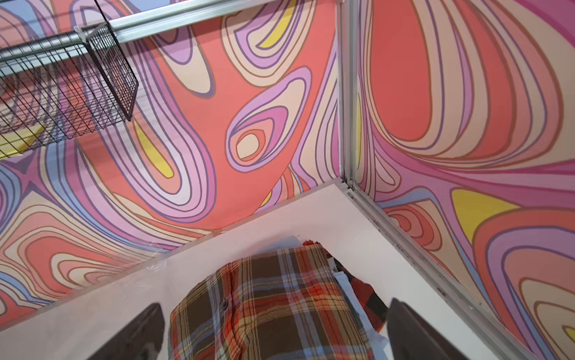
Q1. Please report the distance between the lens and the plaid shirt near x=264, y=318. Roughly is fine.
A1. approximately 29 cm

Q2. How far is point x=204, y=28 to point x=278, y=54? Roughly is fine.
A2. approximately 15 cm

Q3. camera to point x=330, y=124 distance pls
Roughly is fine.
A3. approximately 63 cm

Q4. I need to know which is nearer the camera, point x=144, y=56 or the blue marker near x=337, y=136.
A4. not in frame

